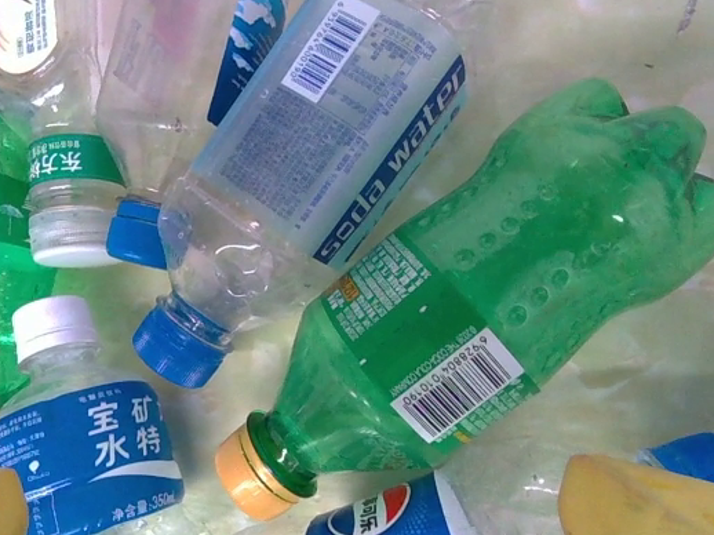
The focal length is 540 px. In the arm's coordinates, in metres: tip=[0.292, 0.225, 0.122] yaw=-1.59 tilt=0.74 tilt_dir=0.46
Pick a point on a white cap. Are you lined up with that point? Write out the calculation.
White cap: at (48, 323)
Where the gripper would land if it went straight down: (377, 451)
Gap right in the image ≈ -0.124 m
Gap up in the image ≈ 0.045 m
Image right, in the arm's axes = (cos(yaw), sin(yaw)) = (cos(-1.59), sin(-1.59)) = (-0.019, -1.000)
Image up, in the arm's axes = (-sin(yaw), cos(yaw)) = (1.000, -0.019)
Move = gap right × image right + gap up × image up = -0.124 × (-0.019, -1.000) + 0.045 × (1.000, -0.019) = (0.047, 0.123) m
New position = tip + move = (0.292, 0.225) + (0.047, 0.123) = (0.339, 0.348) m
Length of the move = √(0.047² + 0.123²) = 0.132 m
Lined up (within 0.02 m)? 0.132 ≥ 0.02, so no
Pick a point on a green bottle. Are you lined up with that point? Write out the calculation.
Green bottle: at (585, 217)
Where the gripper would land if it went straight down: (377, 451)
Gap right in the image ≈ 0.057 m
Gap up in the image ≈ 0.057 m
Image right, in the arm's axes = (cos(yaw), sin(yaw)) = (cos(-1.59), sin(-1.59)) = (-0.019, -1.000)
Image up, in the arm's axes = (-sin(yaw), cos(yaw)) = (1.000, -0.019)
Move = gap right × image right + gap up × image up = 0.057 × (-0.019, -1.000) + 0.057 × (1.000, -0.019) = (0.056, -0.058) m
New position = tip + move = (0.292, 0.225) + (0.056, -0.058) = (0.348, 0.167) m
Length of the move = √(0.056² + (-0.058)²) = 0.081 m
Lined up (within 0.02 m)? 0.081 ≥ 0.02, so no
